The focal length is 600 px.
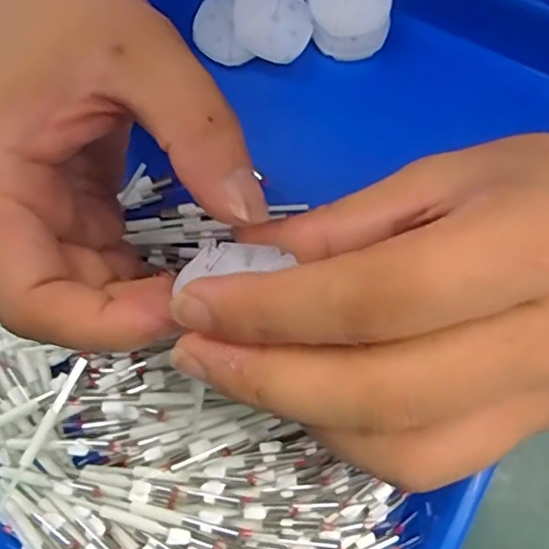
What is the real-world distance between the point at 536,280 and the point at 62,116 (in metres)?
0.135

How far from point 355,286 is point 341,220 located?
0.054m

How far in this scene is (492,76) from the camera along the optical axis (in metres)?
0.297

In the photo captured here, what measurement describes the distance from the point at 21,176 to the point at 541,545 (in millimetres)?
248

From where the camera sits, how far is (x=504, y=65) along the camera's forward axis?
297 millimetres

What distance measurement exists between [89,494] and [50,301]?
0.107 meters

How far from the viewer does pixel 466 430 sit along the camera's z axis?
14.3cm

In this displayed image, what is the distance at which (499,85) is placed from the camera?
0.296m

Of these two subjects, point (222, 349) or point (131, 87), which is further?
point (131, 87)

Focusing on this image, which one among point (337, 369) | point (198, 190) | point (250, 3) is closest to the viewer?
point (337, 369)

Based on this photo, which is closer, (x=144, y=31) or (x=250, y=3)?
(x=144, y=31)

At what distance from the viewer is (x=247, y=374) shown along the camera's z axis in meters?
0.145

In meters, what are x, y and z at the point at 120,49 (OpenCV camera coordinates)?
(-0.043, -0.062, 0.173)

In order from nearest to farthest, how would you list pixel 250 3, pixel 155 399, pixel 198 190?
1. pixel 198 190
2. pixel 155 399
3. pixel 250 3

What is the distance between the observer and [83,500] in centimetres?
23.0

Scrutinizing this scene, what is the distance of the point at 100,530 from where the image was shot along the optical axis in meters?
0.223

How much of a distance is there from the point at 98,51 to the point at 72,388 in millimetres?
134

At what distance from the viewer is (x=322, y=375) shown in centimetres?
13.9

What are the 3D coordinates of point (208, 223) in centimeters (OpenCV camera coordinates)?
(-3.0, -2.2, 27.7)

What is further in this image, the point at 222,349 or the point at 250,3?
the point at 250,3

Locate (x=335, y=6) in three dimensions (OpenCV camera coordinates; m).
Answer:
(0.029, -0.124, 0.293)

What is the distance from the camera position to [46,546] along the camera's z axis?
22.4 cm

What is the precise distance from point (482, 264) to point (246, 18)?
0.206 meters
